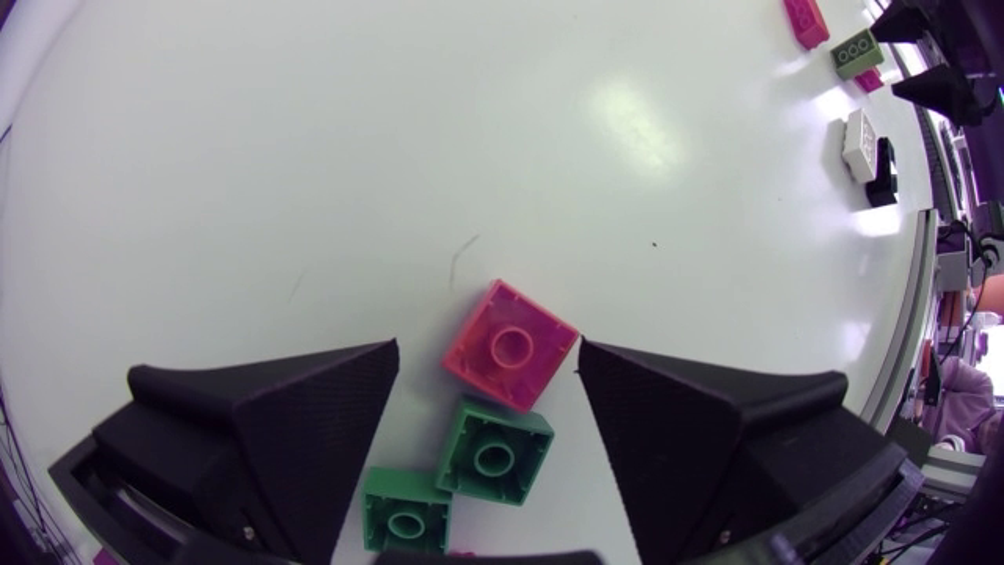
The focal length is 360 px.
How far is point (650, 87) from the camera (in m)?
0.144
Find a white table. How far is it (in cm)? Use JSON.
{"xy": [314, 157], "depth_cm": 12.7}
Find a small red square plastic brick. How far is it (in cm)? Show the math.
Location: (512, 338)
Edge pixels: (481, 391), (537, 304)
Size in pixels = sqrt((537 - 481)^2 + (391 - 304)^2) = 103 px
Physical size: about 3.2 cm
Depth = focal length * physical size / size in pixels = 360 * 3.2 / 103 = 11.2 cm
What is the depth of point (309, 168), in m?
0.127
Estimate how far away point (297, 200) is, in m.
0.125
